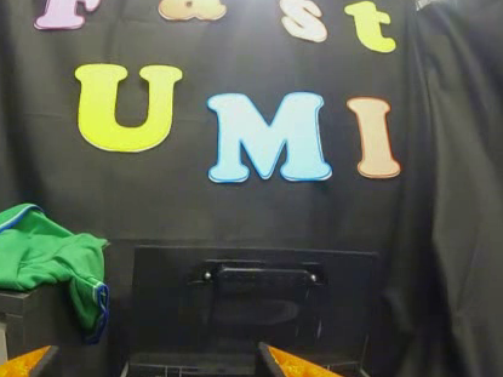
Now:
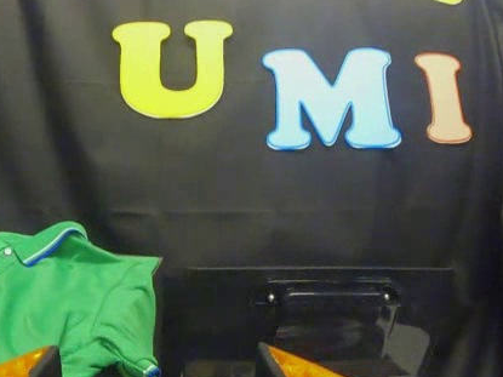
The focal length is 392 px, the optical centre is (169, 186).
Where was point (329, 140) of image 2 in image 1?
[265, 173]
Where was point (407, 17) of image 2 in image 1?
[343, 64]
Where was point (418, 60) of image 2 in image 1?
[350, 103]
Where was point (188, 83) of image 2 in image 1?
[139, 120]
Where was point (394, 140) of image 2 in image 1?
[326, 173]
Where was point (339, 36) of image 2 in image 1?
[279, 82]
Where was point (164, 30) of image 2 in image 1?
[121, 72]
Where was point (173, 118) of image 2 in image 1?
[124, 151]
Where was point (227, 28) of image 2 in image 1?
[178, 73]
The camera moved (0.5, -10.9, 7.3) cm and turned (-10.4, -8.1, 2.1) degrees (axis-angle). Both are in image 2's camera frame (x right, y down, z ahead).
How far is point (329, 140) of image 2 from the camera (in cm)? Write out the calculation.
In image 1: (265, 173)
Lens distortion: too large to triangulate
Depth ~ 94.5 cm
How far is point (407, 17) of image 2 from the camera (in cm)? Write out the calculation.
In image 1: (343, 64)
Lens distortion: too large to triangulate
Depth ~ 87.3 cm
